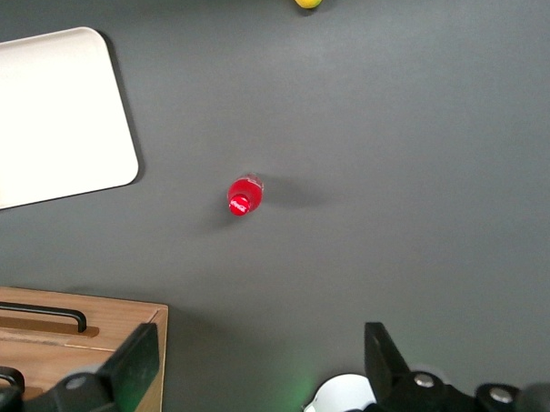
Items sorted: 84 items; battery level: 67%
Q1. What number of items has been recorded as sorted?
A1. The record states that 84 items have been sorted.

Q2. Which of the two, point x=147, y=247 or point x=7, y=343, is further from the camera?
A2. point x=147, y=247

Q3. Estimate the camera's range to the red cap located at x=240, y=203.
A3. around 18.2 inches

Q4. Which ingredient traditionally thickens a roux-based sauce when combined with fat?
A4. Wheat flour

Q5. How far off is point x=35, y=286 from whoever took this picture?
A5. around 26.2 inches

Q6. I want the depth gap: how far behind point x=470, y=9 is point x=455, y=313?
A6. around 4.0 inches

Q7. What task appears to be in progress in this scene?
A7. A robotic gripper appears to be positioned above a tabletop, possibly in preparation for handling the items on it.

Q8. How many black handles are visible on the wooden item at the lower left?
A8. Two black handles are visible on the wooden item.

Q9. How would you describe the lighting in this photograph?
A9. The lighting is soft and fairly even, with diffuse shadows beside the objects.

